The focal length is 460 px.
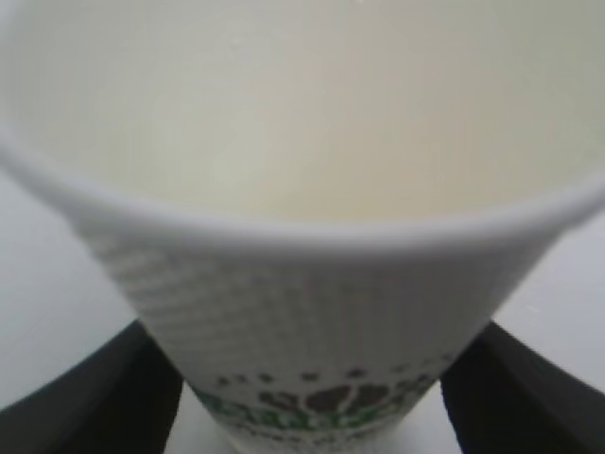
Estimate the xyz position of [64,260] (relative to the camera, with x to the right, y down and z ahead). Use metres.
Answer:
(-0.092, 0.019, 0.182)

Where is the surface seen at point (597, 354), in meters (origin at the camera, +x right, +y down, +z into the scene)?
(0.098, 0.047, 0.155)

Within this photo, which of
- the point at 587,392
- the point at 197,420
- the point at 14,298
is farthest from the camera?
the point at 14,298

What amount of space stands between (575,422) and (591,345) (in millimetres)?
109

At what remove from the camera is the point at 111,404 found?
74 mm

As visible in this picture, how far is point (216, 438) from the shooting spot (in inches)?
5.29

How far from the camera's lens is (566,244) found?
0.623 feet

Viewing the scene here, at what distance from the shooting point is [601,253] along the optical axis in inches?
7.33

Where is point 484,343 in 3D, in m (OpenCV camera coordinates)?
(0.034, 0.025, 0.088)

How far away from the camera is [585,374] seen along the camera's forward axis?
15.1cm

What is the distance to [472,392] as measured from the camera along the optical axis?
92 millimetres

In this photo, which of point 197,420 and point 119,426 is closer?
point 119,426

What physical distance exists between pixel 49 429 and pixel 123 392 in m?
0.014

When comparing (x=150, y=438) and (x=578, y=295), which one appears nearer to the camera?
(x=150, y=438)

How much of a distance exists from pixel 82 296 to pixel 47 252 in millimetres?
30

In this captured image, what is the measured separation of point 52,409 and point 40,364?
97 mm

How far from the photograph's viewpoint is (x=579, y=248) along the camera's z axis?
188 mm

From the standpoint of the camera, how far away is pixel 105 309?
16.5cm

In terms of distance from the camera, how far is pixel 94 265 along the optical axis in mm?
179

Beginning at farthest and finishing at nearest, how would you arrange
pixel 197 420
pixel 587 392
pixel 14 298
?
pixel 14 298, pixel 197 420, pixel 587 392

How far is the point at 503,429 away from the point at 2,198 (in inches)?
8.39

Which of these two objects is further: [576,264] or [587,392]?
[576,264]
